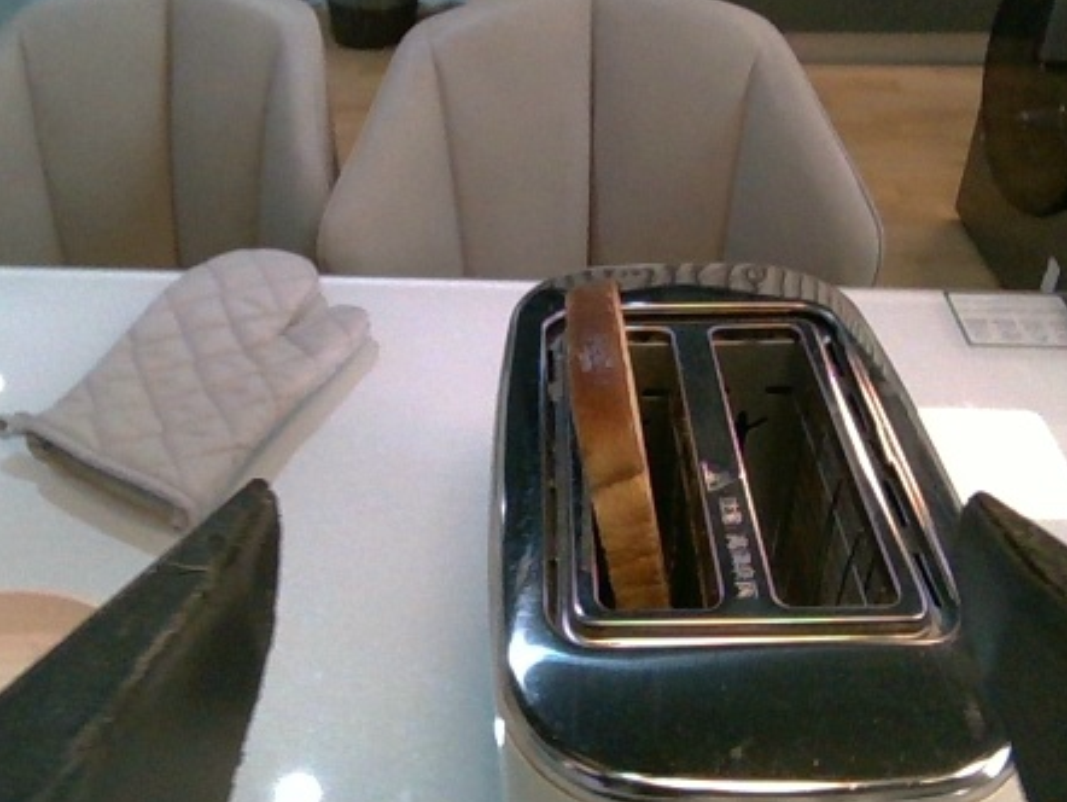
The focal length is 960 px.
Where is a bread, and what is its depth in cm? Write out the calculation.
Location: (602, 397)
Edges: (580, 453), (642, 443)
Apparent span = sqrt((642 - 580)^2 + (453 - 443)^2) = 63 px
Real span ≈ 2.0 cm
Depth = focal length * real span / apparent span = 960 * 2.0 / 63 = 30.5 cm
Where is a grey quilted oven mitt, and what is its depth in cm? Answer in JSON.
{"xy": [237, 341], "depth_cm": 68.3}
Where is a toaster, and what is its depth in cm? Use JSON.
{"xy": [790, 718], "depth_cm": 24.8}
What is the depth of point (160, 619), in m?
0.076
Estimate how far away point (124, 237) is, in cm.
105.0
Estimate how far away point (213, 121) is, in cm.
97.6
